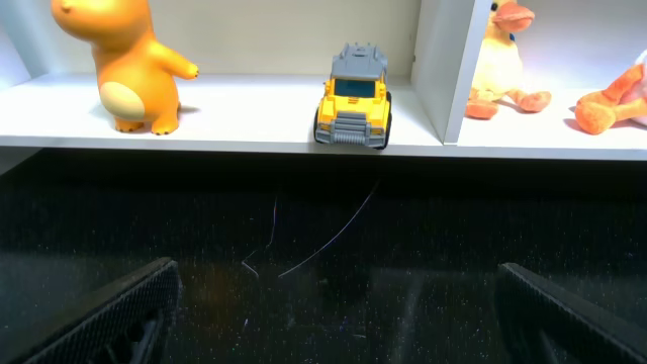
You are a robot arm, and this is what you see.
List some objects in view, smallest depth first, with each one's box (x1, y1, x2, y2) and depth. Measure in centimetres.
- yellow toy truck: [313, 43, 392, 150], 25.2 cm
- orange dinosaur figurine: [52, 0, 199, 135], 27.6 cm
- orange dinosaur figurine: [575, 51, 647, 134], 30.5 cm
- yellow duck plush toy: [465, 0, 551, 119], 35.5 cm

